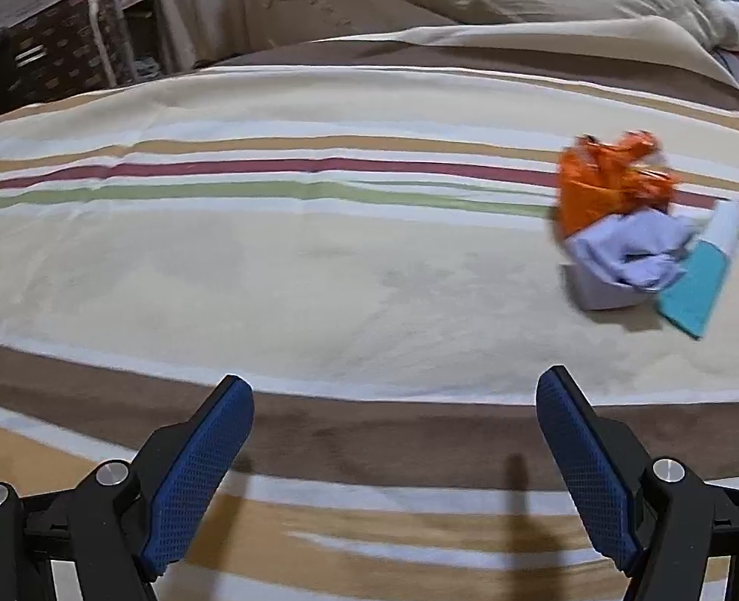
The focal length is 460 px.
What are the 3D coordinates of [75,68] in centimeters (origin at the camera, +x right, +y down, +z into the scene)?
(-61.8, -46.0, 71.5)

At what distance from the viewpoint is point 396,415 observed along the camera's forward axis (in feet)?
0.451

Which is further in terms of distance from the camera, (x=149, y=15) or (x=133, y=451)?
(x=149, y=15)

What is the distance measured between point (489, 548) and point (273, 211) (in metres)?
0.156

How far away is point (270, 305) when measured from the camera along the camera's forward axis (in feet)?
0.541

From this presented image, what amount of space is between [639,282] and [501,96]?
0.164m

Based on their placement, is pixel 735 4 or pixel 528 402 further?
pixel 735 4

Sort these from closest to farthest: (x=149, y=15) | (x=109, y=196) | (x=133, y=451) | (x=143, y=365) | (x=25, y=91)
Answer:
(x=133, y=451) → (x=143, y=365) → (x=109, y=196) → (x=25, y=91) → (x=149, y=15)

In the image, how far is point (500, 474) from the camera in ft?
0.405

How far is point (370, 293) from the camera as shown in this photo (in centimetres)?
16.7

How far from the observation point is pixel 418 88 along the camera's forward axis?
0.261m

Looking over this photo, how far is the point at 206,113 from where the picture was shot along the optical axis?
255 millimetres

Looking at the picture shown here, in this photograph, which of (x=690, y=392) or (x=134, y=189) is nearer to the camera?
(x=690, y=392)

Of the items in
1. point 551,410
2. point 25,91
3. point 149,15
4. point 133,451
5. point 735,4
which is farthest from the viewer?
point 149,15

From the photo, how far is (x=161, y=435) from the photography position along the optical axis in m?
0.089

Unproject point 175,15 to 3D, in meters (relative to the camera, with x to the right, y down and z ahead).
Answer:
(-0.748, -1.046, 1.364)

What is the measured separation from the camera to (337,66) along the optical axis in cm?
28.1

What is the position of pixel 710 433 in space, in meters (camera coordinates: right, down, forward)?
(0.116, 0.049, 0.121)

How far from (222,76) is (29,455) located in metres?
0.257

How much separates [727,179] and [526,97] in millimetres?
138

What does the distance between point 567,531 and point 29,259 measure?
10.02 inches

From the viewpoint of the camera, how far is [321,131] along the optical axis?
235mm

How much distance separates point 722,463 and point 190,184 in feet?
0.844
